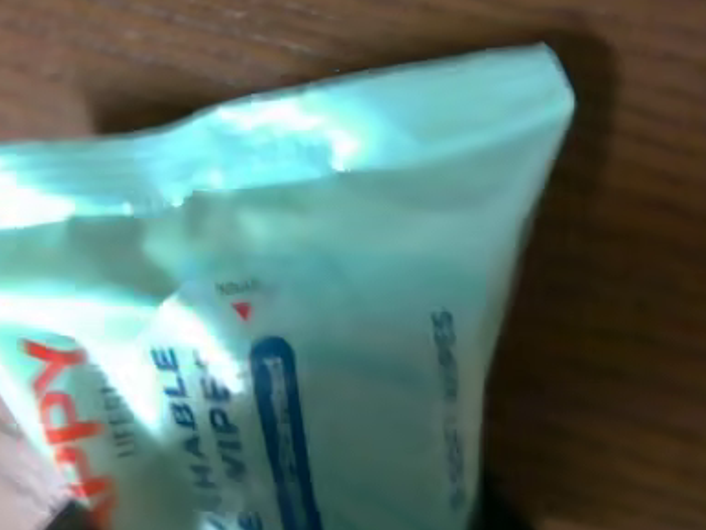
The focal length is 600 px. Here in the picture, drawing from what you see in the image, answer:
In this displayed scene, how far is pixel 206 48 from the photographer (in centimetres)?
9.5

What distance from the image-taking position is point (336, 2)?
91 mm

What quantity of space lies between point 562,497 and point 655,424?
0.063ft

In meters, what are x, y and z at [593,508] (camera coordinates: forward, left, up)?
(0.100, -0.040, -0.040)

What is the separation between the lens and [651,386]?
9.6cm

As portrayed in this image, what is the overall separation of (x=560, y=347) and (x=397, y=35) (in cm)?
5.5

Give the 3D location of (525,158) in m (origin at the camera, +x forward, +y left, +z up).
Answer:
(0.085, -0.024, 0.015)

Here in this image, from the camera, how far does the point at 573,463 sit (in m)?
0.099

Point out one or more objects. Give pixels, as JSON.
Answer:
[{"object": "packet", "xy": [272, 268]}]

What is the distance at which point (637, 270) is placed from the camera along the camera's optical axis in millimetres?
93

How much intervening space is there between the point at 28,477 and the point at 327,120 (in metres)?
0.092

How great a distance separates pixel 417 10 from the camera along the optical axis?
0.296 feet

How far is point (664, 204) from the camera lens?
0.300 feet

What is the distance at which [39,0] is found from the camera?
3.79 inches
